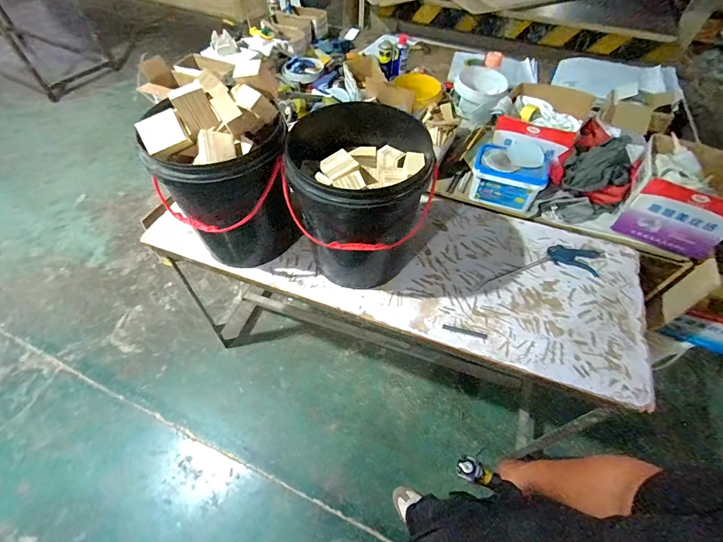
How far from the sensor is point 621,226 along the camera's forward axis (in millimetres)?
1166

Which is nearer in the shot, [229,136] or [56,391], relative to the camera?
[229,136]

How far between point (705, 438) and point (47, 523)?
107.96 inches

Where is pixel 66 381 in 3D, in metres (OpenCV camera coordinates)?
(-1.463, 0.548, 1.759)

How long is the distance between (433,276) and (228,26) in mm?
1668

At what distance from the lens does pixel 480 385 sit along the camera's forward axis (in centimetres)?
156.8

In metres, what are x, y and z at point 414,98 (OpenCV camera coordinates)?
(0.212, -0.688, 1.412)

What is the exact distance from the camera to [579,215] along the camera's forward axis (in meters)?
1.190

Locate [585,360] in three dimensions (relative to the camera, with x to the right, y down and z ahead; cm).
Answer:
(56.6, 22.6, 89.8)

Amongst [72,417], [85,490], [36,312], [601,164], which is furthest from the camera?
[36,312]

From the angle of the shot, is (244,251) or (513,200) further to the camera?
(513,200)

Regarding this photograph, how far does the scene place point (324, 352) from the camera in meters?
1.871

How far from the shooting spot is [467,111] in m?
1.512

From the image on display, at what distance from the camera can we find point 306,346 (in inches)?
75.01

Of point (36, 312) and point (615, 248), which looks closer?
point (615, 248)

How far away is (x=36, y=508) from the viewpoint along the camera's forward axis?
1.479m

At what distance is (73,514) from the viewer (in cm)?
146.6

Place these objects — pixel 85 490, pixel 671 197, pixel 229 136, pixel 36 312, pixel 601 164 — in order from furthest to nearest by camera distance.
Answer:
pixel 36 312
pixel 85 490
pixel 601 164
pixel 671 197
pixel 229 136

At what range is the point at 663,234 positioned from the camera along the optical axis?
1097mm

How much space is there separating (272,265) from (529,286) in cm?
77.5

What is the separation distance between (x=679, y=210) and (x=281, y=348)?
171.5cm

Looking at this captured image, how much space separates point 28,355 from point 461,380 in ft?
7.179

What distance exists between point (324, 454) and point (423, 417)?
0.471 meters
